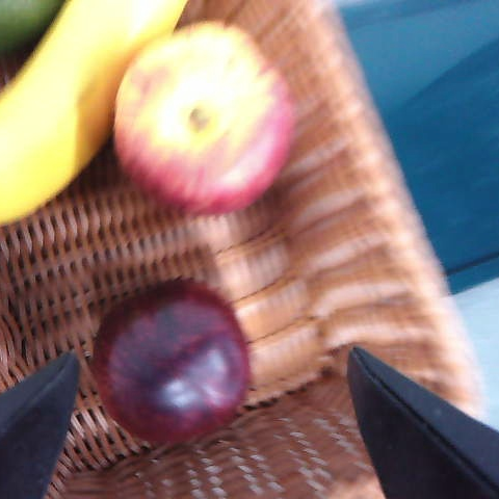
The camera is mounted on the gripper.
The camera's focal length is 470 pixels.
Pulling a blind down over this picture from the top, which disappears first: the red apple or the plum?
the red apple
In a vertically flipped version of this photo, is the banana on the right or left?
left
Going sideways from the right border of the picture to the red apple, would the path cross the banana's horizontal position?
no
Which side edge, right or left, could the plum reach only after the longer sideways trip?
right
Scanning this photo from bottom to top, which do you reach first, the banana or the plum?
the plum
